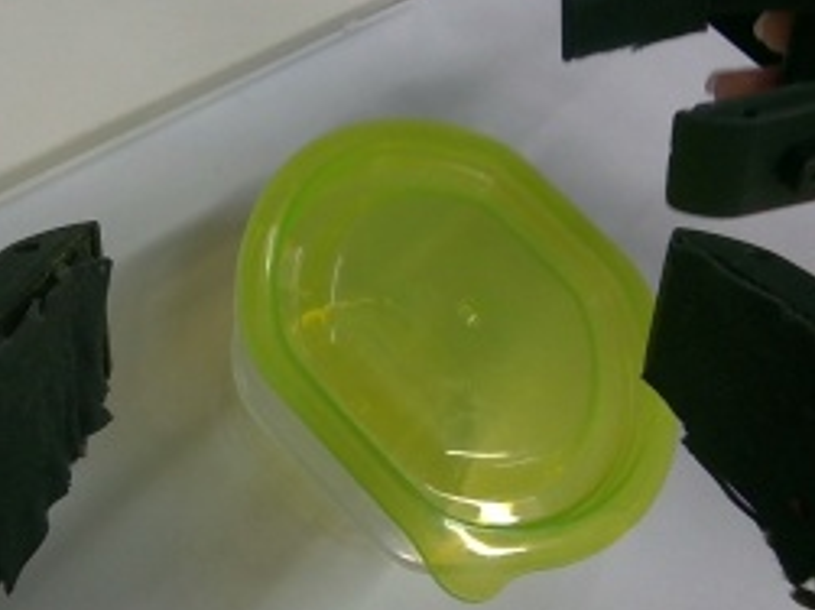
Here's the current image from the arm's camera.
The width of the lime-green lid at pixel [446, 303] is 10.1 centimeters.
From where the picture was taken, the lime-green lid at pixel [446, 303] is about 15.9 centimeters away.
